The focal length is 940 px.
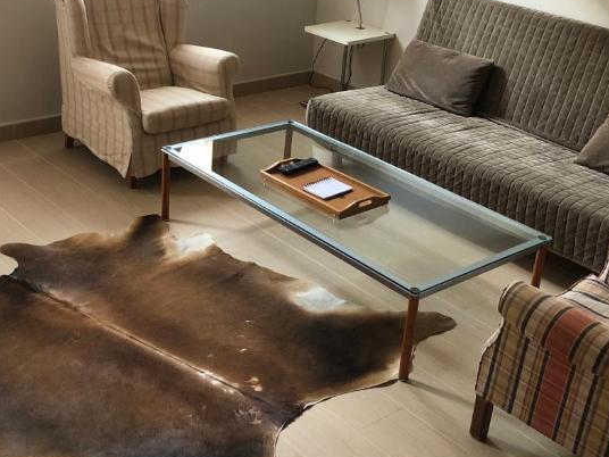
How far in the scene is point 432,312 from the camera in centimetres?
380

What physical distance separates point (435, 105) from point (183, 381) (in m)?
2.37

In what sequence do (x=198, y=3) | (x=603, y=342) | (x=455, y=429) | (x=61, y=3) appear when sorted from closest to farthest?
(x=603, y=342) → (x=455, y=429) → (x=61, y=3) → (x=198, y=3)

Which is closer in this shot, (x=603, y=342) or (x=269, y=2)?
(x=603, y=342)

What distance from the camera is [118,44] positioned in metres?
4.90

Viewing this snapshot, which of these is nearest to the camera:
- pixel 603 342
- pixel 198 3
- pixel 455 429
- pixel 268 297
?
pixel 603 342

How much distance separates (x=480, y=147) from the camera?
441cm

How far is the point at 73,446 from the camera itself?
290 centimetres

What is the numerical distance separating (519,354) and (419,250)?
738mm

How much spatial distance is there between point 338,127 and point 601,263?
1.59m

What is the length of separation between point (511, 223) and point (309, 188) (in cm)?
81

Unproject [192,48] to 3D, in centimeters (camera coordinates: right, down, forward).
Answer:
(-60, -97, 503)

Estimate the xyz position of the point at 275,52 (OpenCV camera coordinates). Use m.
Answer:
(-0.19, -1.17, 6.22)

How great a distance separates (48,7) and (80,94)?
0.62m

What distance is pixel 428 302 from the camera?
153 inches

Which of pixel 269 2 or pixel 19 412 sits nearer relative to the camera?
pixel 19 412

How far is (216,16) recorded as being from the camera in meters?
5.79

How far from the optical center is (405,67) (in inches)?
203

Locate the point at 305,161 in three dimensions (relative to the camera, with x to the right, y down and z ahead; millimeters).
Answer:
(2, -286, 4041)

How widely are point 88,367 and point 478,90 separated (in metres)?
2.63

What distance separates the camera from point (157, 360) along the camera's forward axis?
3328 mm

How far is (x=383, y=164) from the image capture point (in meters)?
4.19

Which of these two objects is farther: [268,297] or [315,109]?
[315,109]
